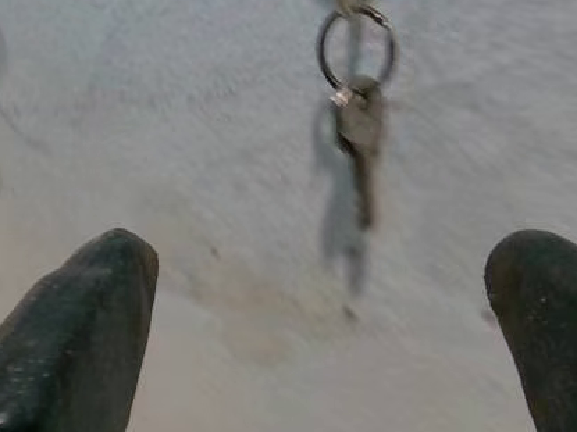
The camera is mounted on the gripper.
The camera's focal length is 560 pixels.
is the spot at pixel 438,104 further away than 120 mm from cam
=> yep
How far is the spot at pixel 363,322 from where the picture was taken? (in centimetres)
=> 21.6 cm
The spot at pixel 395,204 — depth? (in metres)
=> 0.193 m
